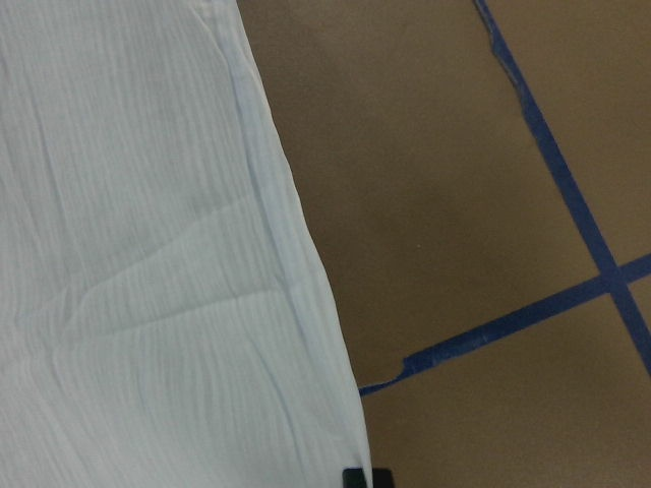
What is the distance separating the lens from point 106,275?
0.812ft

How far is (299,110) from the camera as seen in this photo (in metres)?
0.264

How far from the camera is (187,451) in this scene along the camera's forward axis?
0.229 m

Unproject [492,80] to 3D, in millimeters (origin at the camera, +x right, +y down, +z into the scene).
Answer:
(92, -90, 261)

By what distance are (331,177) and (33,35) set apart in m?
0.189

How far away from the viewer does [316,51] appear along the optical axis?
0.269 m

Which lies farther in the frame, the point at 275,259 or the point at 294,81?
the point at 294,81

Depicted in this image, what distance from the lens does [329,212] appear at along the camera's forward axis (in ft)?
0.837

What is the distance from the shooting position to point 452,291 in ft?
0.807

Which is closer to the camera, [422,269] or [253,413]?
[253,413]

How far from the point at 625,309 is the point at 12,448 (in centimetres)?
32.3

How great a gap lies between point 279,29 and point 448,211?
14.2cm

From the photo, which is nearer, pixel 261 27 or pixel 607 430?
pixel 607 430

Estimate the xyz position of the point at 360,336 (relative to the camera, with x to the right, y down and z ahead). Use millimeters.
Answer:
(18, 49, 245)

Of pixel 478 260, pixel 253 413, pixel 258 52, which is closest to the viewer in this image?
pixel 253 413

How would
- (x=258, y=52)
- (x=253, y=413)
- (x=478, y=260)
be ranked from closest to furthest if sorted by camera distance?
(x=253, y=413)
(x=478, y=260)
(x=258, y=52)

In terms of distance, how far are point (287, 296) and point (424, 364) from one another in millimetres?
79

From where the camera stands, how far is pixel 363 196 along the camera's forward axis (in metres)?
0.256

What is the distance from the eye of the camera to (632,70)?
0.840 ft

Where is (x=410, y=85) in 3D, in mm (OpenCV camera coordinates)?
(47, -88, 263)

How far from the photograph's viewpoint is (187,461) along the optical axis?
0.229m

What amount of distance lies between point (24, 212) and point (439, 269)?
8.84 inches

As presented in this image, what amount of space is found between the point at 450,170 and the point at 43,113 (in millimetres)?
226
